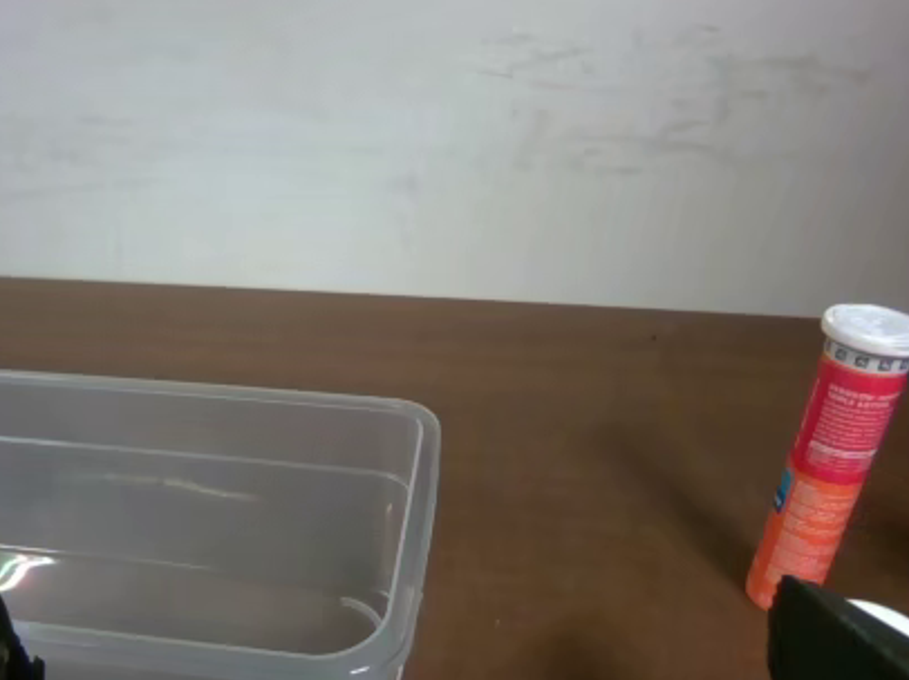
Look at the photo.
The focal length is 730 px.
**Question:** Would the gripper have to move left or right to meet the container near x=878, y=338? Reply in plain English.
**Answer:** Horizontally, the container near x=878, y=338 is offset from the gripper to the right.

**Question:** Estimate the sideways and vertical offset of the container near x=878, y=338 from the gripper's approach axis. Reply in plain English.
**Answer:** The sideways and vertical offset from the gripper's axis to the container near x=878, y=338 is 178 mm right and 24 mm down.

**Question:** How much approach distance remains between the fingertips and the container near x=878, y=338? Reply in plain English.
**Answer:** For the fingertips to be even with the container near x=878, y=338, the arm must advance 161 mm.

